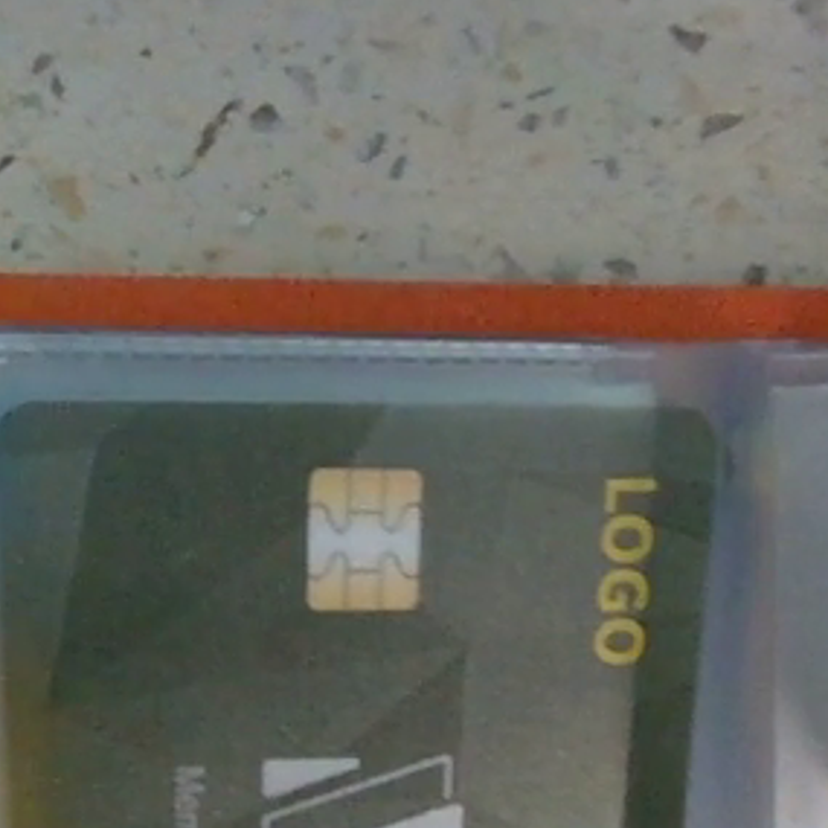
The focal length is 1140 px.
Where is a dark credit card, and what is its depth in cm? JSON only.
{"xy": [347, 666], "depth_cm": 9.7}
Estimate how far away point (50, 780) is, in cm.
9.6
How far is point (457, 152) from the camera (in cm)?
9.4
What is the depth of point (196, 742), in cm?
9.7
